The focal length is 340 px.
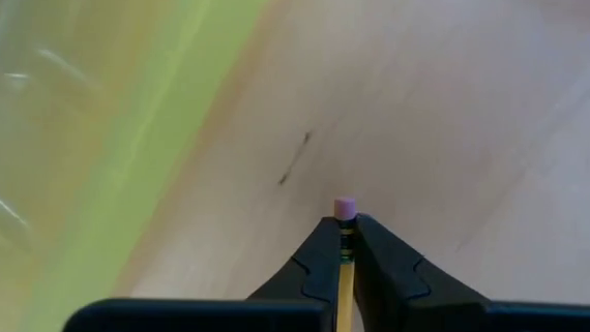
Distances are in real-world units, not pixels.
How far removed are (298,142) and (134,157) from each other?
6.1cm

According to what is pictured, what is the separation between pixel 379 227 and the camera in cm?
9.0

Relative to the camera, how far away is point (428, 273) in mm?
66

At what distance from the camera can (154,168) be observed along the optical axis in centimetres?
12.3

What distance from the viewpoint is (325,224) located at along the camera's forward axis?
0.094m

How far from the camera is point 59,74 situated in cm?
12.1

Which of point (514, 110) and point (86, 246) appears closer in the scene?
point (514, 110)

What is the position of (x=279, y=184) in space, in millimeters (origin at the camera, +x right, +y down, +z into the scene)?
(-5, 7, 121)

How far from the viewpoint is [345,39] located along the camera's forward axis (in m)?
0.111

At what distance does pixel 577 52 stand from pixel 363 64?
0.220 ft

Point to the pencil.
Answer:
(344, 254)

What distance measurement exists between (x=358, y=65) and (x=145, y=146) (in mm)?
81

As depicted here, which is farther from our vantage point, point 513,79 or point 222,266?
point 222,266

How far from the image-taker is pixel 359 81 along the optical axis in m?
0.112

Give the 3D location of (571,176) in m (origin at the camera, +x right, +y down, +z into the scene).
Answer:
(0.094, 0.004, 0.111)

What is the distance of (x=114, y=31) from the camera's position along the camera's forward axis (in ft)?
0.382

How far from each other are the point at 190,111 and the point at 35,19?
62 mm

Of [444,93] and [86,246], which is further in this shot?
[86,246]
